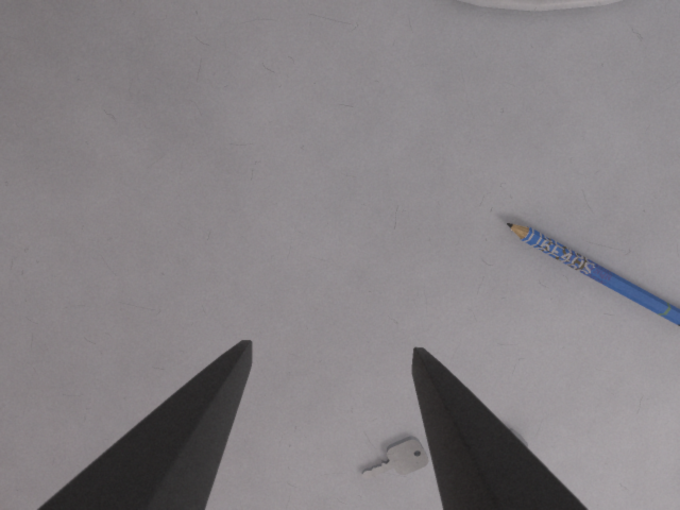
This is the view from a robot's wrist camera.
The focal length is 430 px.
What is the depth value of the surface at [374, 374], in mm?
245
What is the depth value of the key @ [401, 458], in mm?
255
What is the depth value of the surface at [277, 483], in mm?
266
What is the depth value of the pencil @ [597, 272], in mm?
220
